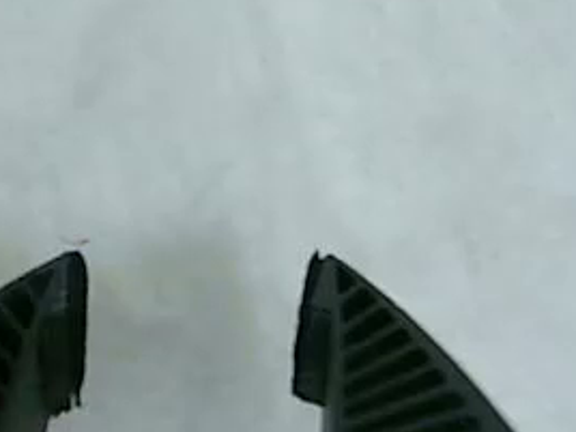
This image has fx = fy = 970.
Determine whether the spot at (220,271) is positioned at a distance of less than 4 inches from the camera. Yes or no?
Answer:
No
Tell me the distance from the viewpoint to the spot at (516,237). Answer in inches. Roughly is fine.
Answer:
7 inches or so.
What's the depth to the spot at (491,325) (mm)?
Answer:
It's 172 millimetres away.
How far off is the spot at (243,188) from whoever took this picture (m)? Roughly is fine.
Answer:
0.16 metres, roughly.
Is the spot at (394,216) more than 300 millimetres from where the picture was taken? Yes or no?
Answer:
No
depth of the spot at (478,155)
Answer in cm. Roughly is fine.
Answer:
Its depth is about 17 centimetres.
